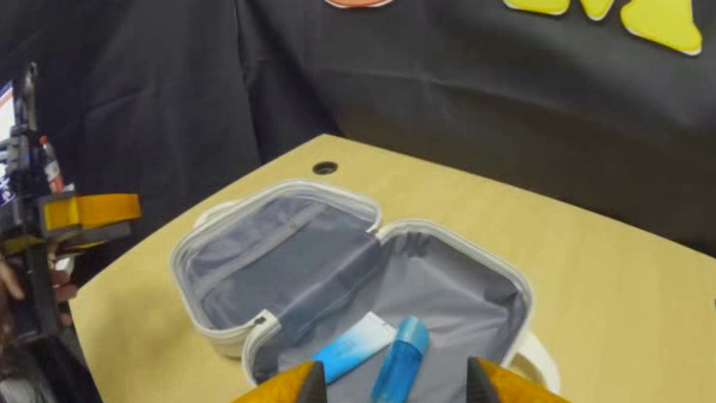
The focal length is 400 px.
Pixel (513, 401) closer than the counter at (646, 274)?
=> yes
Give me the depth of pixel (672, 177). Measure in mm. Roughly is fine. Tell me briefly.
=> 531 mm from the camera.
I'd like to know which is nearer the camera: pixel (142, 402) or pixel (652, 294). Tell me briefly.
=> Pixel (142, 402), it seems.
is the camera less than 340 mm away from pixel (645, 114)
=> no
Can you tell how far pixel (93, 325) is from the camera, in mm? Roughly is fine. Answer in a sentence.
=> It's roughly 445 mm from the lens.
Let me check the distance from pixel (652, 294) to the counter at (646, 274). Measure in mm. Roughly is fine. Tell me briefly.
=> Close to 43 mm.
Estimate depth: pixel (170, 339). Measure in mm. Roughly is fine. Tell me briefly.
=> Looks like 422 mm.
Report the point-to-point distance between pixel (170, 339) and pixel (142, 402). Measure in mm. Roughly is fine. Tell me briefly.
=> 101 mm or so.
